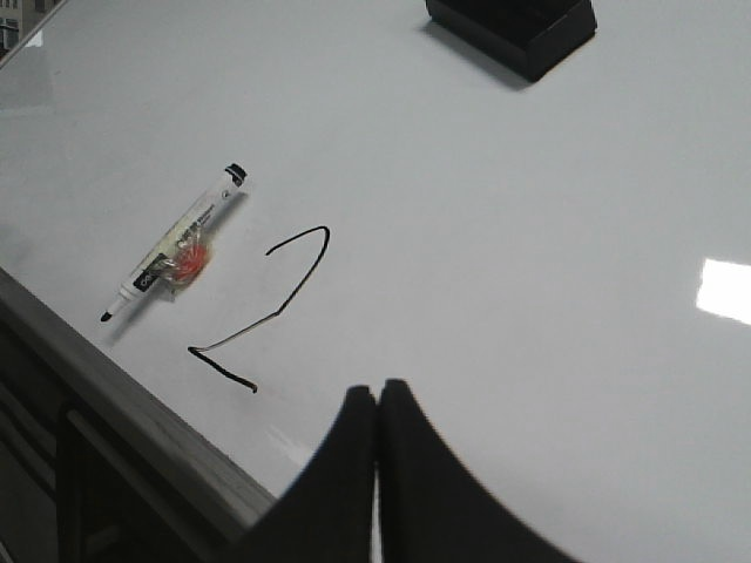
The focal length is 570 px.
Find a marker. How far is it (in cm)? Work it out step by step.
Position in the image: (217, 196)
Edges: (103, 321), (241, 169)
Size in pixels = sqrt((241 - 103)^2 + (321 - 169)^2) = 205 px
True size ≈ 13.7 cm
Distance = focal length * true size / size in pixels = 570 * 13.7 / 205 = 38.1 cm
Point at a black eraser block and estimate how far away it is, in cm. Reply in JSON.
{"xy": [530, 35], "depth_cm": 34.6}
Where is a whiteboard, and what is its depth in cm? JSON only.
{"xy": [528, 233], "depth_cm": 30.8}
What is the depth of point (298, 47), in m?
0.496
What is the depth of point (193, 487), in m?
0.312
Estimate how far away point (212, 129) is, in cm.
48.2
